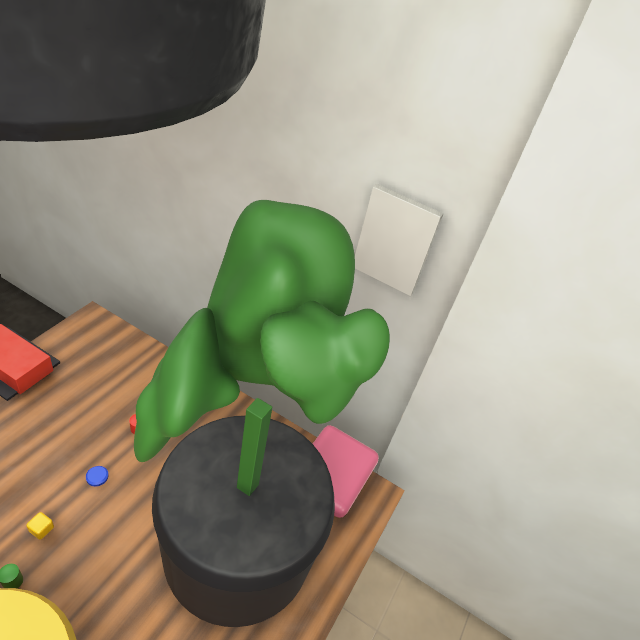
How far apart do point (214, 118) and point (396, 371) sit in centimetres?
88.4

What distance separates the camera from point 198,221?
68.36 inches

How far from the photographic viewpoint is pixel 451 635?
6.007ft

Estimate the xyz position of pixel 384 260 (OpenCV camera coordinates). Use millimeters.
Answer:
(167, -154, 1422)

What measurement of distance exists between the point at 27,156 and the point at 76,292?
1.995ft

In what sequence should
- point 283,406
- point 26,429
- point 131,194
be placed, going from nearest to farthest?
point 26,429 < point 131,194 < point 283,406

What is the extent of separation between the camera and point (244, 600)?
95.4 centimetres

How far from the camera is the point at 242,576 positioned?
893 mm

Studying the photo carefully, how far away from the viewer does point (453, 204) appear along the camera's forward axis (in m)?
1.260

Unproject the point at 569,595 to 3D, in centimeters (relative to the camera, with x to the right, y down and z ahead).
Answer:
(71.5, 79.0, 157.3)

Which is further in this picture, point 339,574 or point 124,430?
point 124,430

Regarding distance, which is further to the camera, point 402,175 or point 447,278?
point 447,278

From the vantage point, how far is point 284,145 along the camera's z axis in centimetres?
141.0

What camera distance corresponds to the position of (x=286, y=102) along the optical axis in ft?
4.390

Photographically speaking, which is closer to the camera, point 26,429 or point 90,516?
point 90,516

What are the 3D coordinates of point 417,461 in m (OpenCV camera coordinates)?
(0.283, 0.411, 1.593)

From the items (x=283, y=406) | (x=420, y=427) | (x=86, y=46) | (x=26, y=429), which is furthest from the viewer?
(x=283, y=406)

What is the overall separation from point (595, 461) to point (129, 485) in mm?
1070

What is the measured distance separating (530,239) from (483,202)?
7.96 inches

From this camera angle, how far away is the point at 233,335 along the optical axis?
626mm

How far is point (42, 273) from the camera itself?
2454 mm

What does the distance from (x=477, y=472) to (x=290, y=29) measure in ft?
3.942

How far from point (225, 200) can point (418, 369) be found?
755 mm
